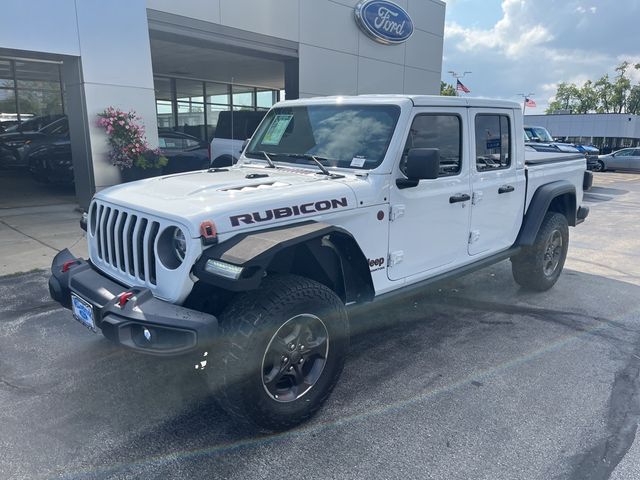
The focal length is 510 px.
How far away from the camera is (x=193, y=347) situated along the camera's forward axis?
2.54 metres

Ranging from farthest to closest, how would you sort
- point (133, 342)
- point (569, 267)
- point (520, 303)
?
point (569, 267) → point (520, 303) → point (133, 342)

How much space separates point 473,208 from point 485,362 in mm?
1277

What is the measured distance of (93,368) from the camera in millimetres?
3699

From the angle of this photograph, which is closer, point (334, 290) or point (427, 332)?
point (334, 290)

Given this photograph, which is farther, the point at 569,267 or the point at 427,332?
the point at 569,267

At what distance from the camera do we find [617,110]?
65875 millimetres

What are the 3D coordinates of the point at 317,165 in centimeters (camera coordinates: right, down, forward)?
(-2, -55, 379)

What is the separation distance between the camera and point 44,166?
40.9 ft

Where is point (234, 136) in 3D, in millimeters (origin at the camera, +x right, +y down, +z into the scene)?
(-1818, -2201, 10852)

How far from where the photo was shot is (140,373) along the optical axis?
363 cm

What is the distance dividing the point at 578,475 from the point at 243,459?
68.9 inches

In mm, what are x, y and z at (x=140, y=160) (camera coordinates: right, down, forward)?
(-3259, -1444, 9266)

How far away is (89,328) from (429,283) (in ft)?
8.00

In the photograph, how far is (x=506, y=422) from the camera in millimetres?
3117

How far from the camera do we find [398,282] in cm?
377

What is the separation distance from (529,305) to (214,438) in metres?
3.57

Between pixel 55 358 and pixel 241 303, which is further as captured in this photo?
pixel 55 358

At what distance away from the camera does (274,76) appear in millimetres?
19078

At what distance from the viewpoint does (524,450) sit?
285cm

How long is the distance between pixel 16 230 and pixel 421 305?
6468 mm

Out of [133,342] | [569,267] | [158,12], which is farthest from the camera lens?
[158,12]

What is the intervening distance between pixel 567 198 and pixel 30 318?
5.60 meters
